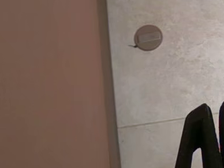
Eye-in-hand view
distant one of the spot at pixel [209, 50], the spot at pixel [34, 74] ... spot at pixel [209, 50]
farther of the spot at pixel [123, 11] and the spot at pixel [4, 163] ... spot at pixel [123, 11]
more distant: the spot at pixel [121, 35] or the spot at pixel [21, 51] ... spot at pixel [121, 35]
